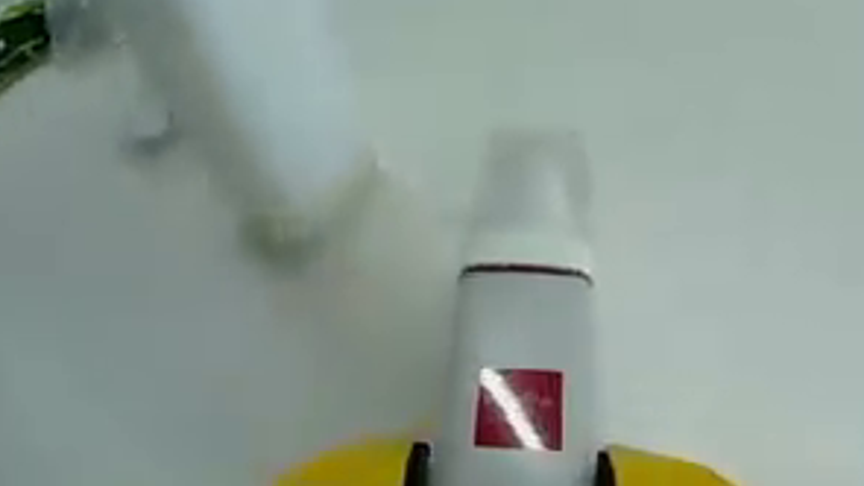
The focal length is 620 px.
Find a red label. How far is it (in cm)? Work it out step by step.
Position in the image: (519, 399)
Edges: (475, 409), (560, 409)
Apparent span = 560 - 475 = 85 px
True span ≈ 1.5 cm
Depth = focal length * true span / apparent span = 620 * 1.5 / 85 = 10.9 cm
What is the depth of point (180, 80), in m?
0.12
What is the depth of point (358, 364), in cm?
14.5
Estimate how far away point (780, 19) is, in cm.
22.2
